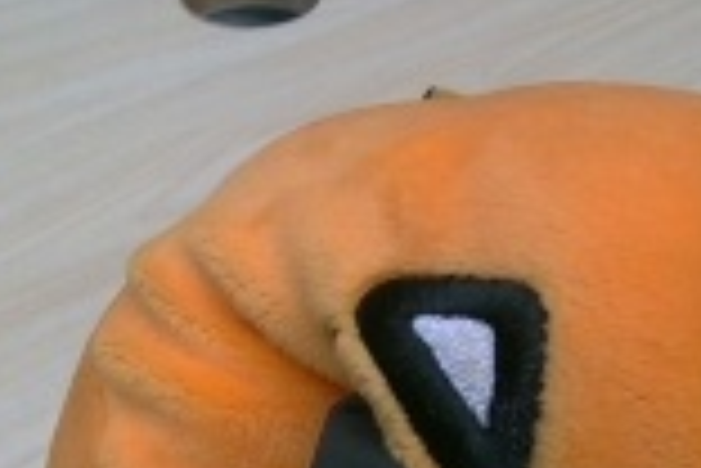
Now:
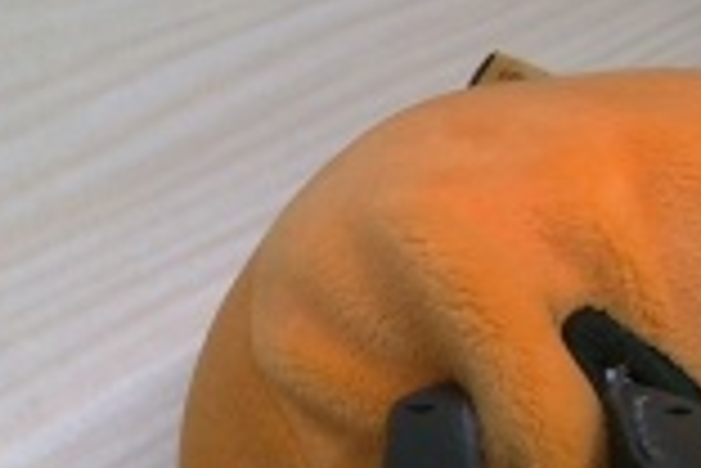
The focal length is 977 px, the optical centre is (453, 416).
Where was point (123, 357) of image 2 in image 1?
out of view
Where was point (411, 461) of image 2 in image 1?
on the gripper
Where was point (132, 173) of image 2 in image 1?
out of view
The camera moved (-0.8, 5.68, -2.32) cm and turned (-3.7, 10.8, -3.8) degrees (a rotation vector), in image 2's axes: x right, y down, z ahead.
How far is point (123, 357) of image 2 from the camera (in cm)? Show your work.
In image 1: out of view, so can't triangulate
Depth by eye ~ 19.0 cm
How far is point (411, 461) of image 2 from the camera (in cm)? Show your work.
In image 1: it moves with the camera, so can't triangulate
Depth by eye ~ 8.6 cm
